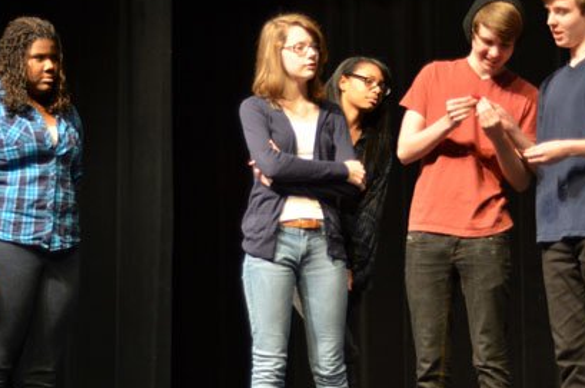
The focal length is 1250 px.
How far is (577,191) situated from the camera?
3.10 metres

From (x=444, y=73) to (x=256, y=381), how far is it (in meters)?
0.97

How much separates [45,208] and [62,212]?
5 centimetres

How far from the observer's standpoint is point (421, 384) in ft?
10.5

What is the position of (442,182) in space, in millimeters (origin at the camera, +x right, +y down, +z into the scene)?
(394, -30, 3260)

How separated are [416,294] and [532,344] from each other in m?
2.16

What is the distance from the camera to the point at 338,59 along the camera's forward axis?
213 inches

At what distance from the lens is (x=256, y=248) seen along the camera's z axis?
3.09m

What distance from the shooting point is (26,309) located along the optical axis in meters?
3.20

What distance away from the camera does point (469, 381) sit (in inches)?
204

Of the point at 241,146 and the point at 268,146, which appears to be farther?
the point at 241,146

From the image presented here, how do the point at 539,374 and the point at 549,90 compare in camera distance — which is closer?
the point at 549,90

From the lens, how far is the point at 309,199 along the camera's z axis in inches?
124

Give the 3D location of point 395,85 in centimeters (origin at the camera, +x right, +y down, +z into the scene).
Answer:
(45, -47, 542)

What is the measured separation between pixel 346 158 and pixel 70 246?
0.76m

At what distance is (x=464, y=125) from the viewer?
10.9ft

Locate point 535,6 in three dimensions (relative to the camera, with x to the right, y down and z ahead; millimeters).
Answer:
(1059, -816, 5386)

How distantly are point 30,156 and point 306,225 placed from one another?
753mm

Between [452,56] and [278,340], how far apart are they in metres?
2.62

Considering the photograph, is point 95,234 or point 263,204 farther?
point 95,234

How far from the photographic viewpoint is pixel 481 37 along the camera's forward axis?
3.27 meters
